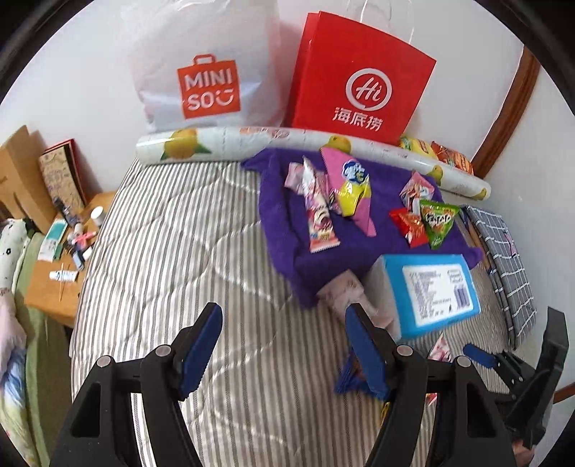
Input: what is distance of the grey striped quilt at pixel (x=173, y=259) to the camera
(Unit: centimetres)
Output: 23.2 centimetres
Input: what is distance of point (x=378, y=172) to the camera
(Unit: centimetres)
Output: 35.6 centimetres
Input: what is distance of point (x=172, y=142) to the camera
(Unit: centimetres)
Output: 27.4 centimetres
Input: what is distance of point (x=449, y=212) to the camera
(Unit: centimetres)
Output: 27.2 centimetres
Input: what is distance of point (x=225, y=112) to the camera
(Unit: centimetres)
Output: 27.5 centimetres
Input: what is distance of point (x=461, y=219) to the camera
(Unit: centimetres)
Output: 38.5 centimetres
